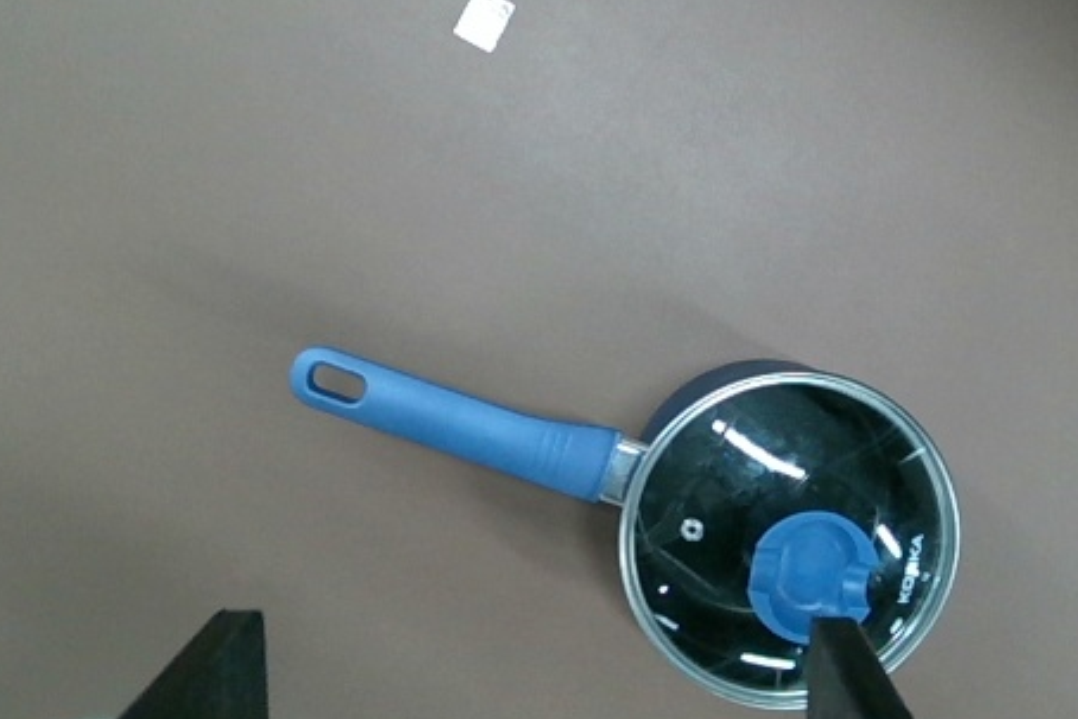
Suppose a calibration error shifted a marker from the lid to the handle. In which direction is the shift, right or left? Left.
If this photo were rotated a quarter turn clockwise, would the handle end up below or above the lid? Above.
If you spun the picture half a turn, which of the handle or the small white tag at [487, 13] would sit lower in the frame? The small white tag.
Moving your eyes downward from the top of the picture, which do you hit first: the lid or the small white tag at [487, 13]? The small white tag.
